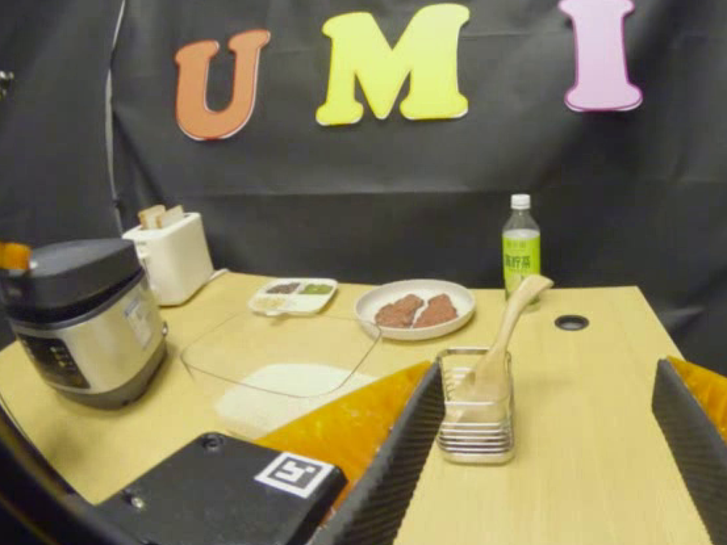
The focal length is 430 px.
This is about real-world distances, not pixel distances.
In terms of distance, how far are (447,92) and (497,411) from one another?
29.44 inches

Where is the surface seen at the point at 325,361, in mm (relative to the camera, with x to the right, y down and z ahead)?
(-63, 145, 608)

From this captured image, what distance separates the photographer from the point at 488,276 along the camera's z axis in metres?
0.924

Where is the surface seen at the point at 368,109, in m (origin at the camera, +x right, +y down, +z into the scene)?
(-0.008, -0.405, 0.896)

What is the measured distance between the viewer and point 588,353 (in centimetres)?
50.7

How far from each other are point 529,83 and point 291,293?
0.686 m

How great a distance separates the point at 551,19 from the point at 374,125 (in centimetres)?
47.4

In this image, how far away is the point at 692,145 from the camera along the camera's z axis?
25.55 inches

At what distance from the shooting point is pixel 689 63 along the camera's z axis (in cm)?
58.0

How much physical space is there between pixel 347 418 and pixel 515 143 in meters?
0.815

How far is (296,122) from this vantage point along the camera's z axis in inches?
37.52

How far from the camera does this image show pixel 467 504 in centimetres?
32.0

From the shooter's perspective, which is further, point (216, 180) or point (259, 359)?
point (216, 180)

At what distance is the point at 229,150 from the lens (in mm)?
1019

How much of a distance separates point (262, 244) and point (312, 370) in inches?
23.75

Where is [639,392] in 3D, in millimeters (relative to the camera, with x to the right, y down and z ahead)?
(299, 174, 401)

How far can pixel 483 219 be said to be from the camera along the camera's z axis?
87.8cm

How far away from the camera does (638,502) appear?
0.260 m

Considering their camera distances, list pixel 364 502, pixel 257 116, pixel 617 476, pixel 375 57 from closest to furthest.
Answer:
pixel 364 502 < pixel 617 476 < pixel 375 57 < pixel 257 116

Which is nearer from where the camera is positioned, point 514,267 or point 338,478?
point 338,478

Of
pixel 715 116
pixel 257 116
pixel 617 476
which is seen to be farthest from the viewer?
pixel 257 116

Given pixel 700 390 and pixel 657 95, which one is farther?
pixel 657 95

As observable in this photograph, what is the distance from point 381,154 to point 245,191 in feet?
1.237
